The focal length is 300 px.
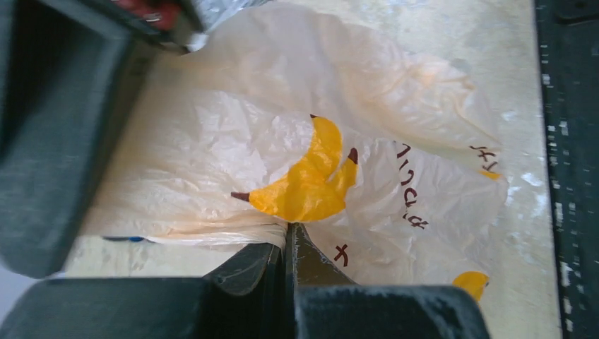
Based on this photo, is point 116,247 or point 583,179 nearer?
point 583,179

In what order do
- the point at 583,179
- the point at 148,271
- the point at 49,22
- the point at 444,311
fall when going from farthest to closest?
1. the point at 148,271
2. the point at 583,179
3. the point at 49,22
4. the point at 444,311

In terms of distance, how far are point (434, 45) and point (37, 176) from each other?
1.078ft

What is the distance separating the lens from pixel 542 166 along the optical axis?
0.819ft

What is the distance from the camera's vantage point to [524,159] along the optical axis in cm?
25.6

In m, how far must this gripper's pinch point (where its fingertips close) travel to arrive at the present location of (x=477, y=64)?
0.253

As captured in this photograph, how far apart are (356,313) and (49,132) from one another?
9.3 cm

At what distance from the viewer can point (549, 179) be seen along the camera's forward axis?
0.804 ft

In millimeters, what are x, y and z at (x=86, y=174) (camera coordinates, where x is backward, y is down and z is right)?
(-84, 1, -61)

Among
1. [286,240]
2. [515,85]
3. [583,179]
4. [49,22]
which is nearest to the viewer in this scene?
[49,22]

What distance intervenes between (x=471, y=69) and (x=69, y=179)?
319 millimetres

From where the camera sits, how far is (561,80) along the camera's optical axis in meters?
0.250

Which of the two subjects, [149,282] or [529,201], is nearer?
[149,282]

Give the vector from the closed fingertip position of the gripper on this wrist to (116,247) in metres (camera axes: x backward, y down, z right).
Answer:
(-0.337, 0.097, -0.296)

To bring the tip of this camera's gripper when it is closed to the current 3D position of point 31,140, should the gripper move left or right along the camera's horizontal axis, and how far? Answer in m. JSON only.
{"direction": "left", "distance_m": 0.066}

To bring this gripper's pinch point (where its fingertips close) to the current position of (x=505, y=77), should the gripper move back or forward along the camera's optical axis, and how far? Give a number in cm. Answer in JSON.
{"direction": "forward", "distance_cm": 12.4}

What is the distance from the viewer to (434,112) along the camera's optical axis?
253 millimetres

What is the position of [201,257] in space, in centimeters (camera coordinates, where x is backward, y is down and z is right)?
(-39.9, 11.3, -13.6)

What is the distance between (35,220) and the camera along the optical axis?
8.6cm

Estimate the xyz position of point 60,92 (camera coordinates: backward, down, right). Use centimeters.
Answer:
(-7.9, -2.1, -6.4)

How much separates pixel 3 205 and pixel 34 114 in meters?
0.029

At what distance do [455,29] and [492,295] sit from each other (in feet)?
0.818

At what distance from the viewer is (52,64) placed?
7.7 centimetres

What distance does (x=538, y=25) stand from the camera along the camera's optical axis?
0.265 meters

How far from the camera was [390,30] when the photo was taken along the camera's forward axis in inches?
12.96

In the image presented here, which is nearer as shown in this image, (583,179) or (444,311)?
(444,311)

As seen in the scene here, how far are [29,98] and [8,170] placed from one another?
0.022m
